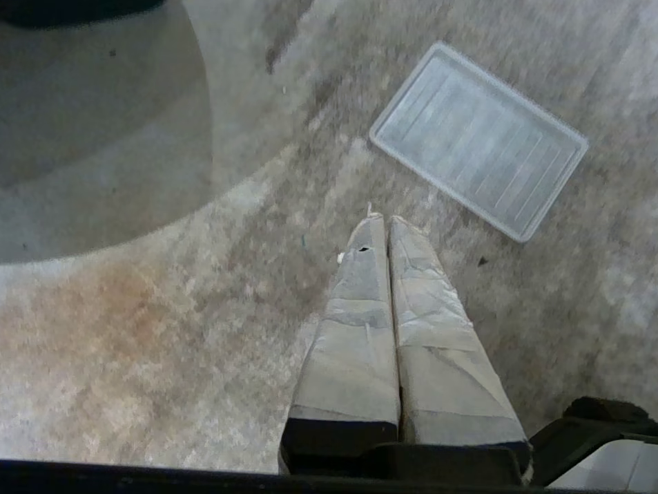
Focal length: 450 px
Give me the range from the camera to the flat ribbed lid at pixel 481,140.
0.638 metres
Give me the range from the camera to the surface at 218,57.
0.661 metres
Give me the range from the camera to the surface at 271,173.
0.635 metres
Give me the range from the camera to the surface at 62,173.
0.638 metres
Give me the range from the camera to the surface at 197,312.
0.608 metres
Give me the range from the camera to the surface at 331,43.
0.663 metres
